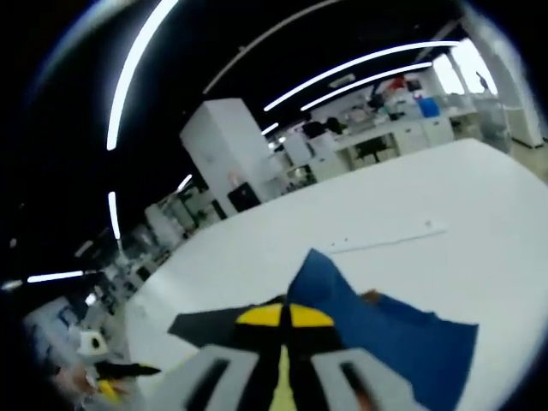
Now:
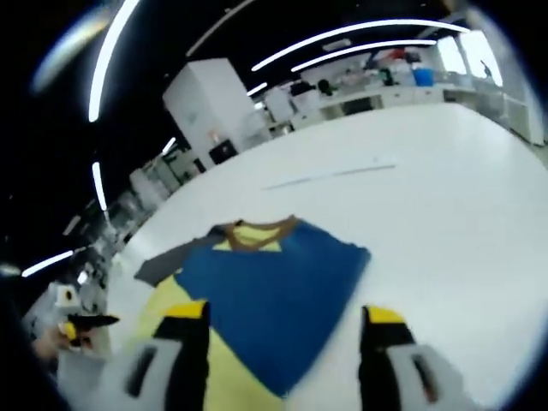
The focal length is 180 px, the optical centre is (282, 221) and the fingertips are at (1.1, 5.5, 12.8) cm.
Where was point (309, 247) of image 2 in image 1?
[405, 326]
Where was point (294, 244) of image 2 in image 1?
[387, 320]
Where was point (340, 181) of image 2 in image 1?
[393, 251]
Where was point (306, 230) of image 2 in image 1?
[394, 306]
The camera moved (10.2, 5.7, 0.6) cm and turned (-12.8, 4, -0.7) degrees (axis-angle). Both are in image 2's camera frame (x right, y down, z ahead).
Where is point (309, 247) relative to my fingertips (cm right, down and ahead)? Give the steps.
Same point in image 1: (405, 326)
Lens distortion: too large to triangulate
Depth: about 20.2 cm
Right of the camera = (x - centre x) * depth / focal length = (309 - 282) * 20.2 / 180 = 3.0 cm
Down from the camera = (y - centre y) * depth / focal length = (247 - 221) * 20.2 / 180 = 2.9 cm
From the fingertips = (right, down, depth) - fingertips = (3.0, 2.9, 20.2) - (1.1, 5.5, 12.8) = (1.9, -2.6, 7.4) cm
Would closing now pinch that exact spot? no
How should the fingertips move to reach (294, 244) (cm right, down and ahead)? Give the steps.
Same point in image 1: (387, 320)
Lens distortion: too large to triangulate
Depth: about 21.5 cm
Right of the camera = (x - centre x) * depth / focal length = (294 - 282) * 21.5 / 180 = 1.4 cm
Down from the camera = (y - centre y) * depth / focal length = (244 - 221) * 21.5 / 180 = 2.7 cm
From the fingertips = (right, down, depth) - fingertips = (1.4, 2.7, 21.5) - (1.1, 5.5, 12.8) = (0.3, -2.8, 8.7) cm
Would closing now pinch that exact spot? no
